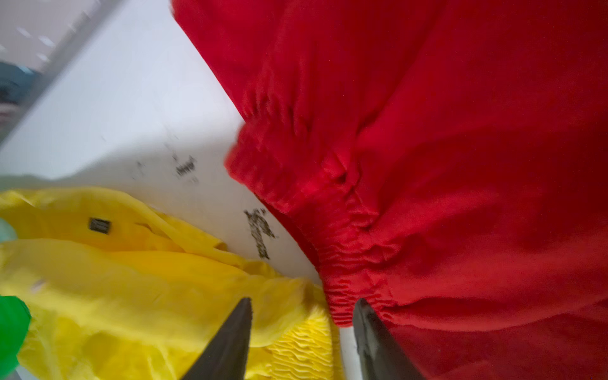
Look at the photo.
(1) camera to the spot at pixel x=547, y=355 distance pls
(in inches) Digits only.
Solution: 4.8
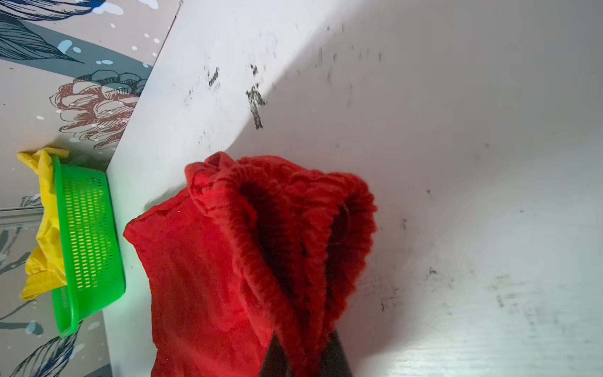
(2) camera to the green basket at x=87, y=238 distance pls
(in inches) Digits only.
Solution: 21.2
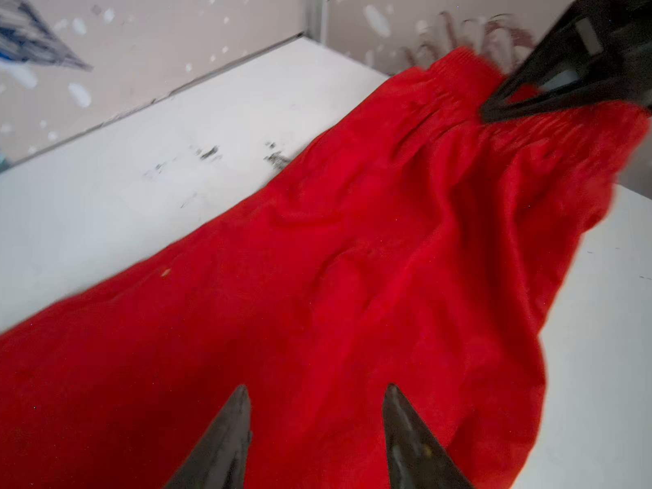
(3) camera to the red shorts at x=346, y=275 distance pls
(in inches) Digits only.
Solution: 9.8
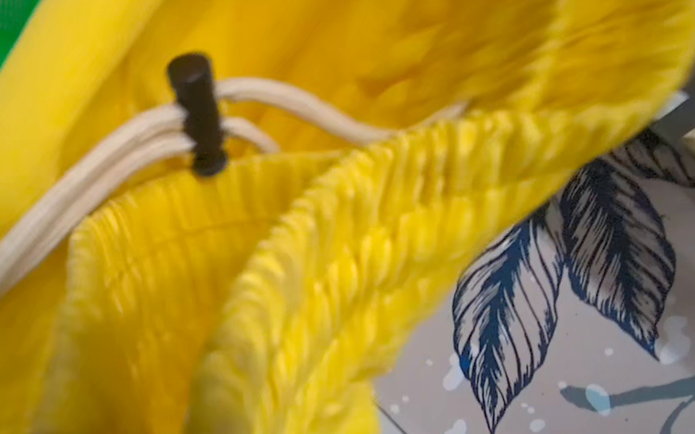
(4) camera to the spot at pixel x=449, y=329 distance pls
(in inches) Digits only.
Solution: 24.4
